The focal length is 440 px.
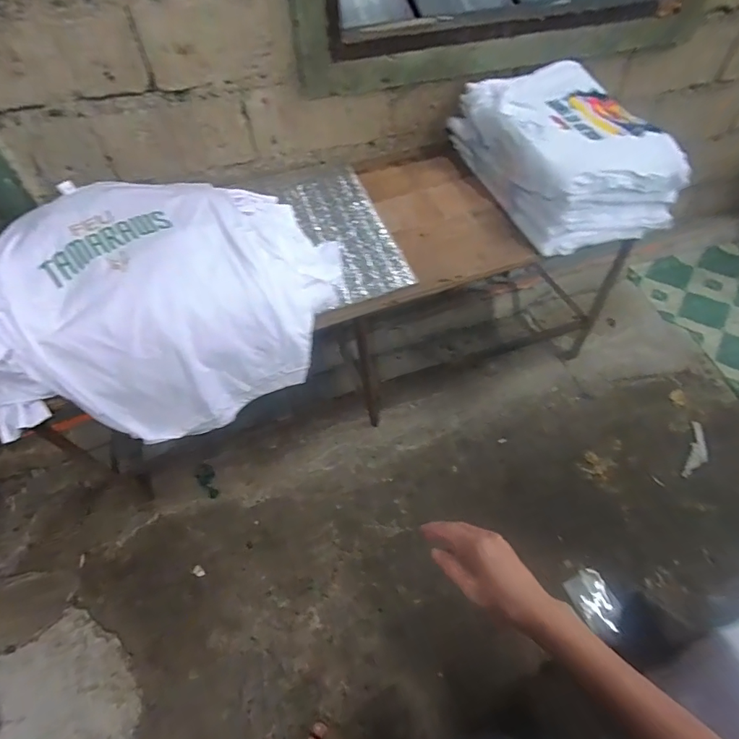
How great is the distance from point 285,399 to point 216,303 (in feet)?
2.03

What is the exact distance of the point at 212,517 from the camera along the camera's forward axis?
1388mm

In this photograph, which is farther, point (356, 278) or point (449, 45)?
point (449, 45)

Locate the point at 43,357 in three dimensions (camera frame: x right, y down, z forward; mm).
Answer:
(-628, -23, 840)

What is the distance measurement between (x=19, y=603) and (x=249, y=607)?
0.70 m

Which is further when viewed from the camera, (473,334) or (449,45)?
(473,334)

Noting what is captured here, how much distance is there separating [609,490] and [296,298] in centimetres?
115.7

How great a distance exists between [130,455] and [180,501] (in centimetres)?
23.0

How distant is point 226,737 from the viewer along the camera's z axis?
1083 millimetres

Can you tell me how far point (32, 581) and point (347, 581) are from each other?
97.7cm

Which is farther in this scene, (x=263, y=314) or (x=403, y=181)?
(x=403, y=181)

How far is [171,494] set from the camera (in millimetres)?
1452

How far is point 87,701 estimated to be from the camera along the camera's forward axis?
1135 millimetres

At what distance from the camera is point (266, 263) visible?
0.93 meters

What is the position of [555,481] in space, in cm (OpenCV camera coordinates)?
(59.9, 36.2, 140.4)

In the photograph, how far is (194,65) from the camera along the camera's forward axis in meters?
1.11

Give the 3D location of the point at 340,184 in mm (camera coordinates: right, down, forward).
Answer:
(-84, -548, 1288)

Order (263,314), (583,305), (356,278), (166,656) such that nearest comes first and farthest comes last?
(263,314)
(356,278)
(166,656)
(583,305)

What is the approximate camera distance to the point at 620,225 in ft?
3.55

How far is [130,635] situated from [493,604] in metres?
1.24

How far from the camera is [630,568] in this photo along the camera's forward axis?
1244mm

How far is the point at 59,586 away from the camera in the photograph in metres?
1.33

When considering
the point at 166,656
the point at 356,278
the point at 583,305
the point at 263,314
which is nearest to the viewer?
the point at 263,314
